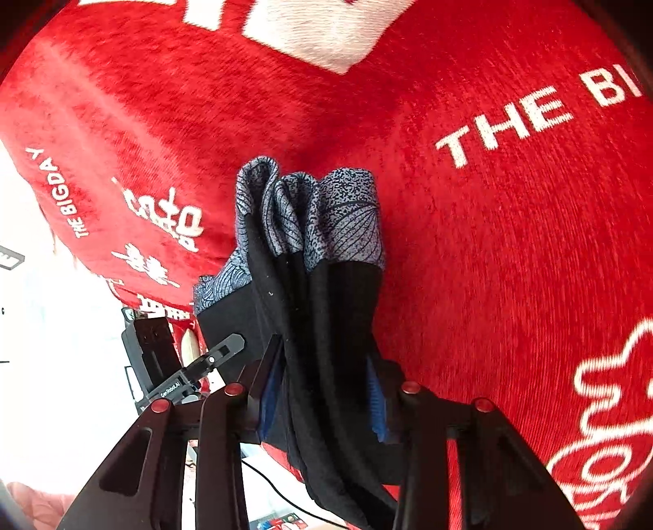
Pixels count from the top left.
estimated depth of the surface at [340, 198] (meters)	0.11
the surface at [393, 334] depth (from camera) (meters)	0.17
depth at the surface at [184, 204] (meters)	0.24
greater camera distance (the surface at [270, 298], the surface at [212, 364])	surface at [212, 364]
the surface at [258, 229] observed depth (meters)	0.10
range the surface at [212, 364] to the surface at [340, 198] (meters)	0.19
